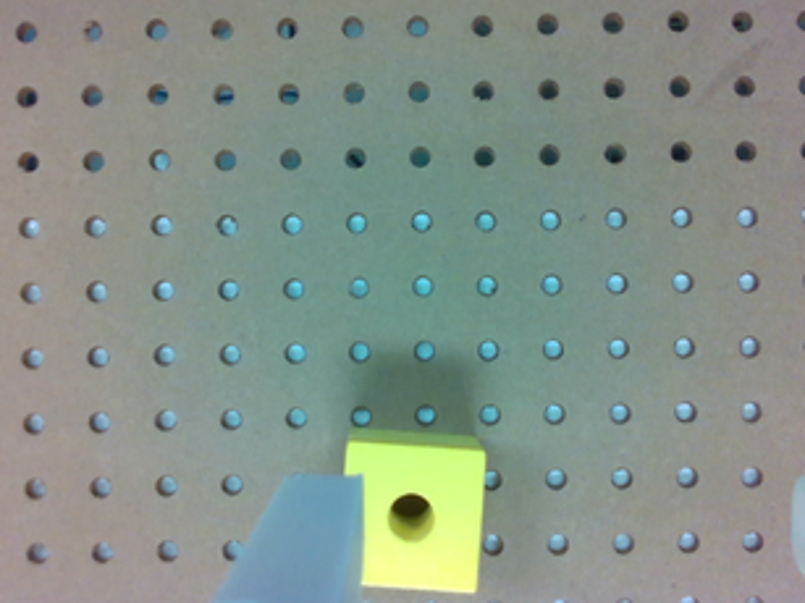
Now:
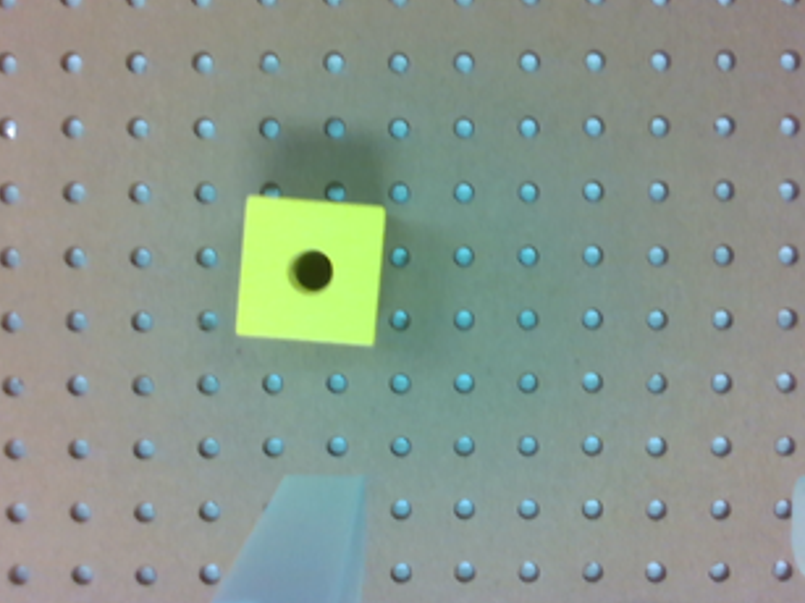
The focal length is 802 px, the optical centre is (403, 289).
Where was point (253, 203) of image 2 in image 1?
[352, 448]
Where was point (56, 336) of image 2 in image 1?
[148, 567]
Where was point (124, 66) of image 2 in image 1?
[216, 294]
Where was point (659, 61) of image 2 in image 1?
[747, 282]
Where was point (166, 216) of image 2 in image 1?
[257, 442]
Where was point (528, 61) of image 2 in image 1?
[615, 282]
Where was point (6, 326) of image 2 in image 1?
[97, 557]
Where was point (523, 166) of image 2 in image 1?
[613, 387]
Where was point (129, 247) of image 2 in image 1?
[221, 475]
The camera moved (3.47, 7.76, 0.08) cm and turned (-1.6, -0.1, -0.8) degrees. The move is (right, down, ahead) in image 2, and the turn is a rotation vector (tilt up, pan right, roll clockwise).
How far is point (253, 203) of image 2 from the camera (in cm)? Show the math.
Match in image 1: (352, 448)
Lens distortion: small
Corrected for the turn = (352, 448) rotated by (1.6, 0.1, 0.8) degrees = (352, 424)
Parallax in y = 424 - 203 = 221 px
Pixels from centre = 424 - 289 = 135 px
Depth = (focal length * move down - pixels from centre * move ahead) / parallax = (802 * 7.76 - 135 * 0.08) / 221 = (6223.52 - 10.8) / 221 = 6212.72 / 221 = 28.1 cm
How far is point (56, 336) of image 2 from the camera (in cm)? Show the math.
Match in image 1: (148, 567)
Lens distortion: small
Corrected for the turn = (148, 567) rotated by (1.6, 0.1, 0.8) degrees = (148, 538)
Parallax in y = 538 - 336 = 202 px
Pixels from centre = 538 - 289 = 249 px
Depth = (focal length * move down - pixels from centre * move ahead) / parallax = (802 * 7.76 - 249 * 0.08) / 202 = (6223.52 - 19.92) / 202 = 6203.6 / 202 = 30.7 cm
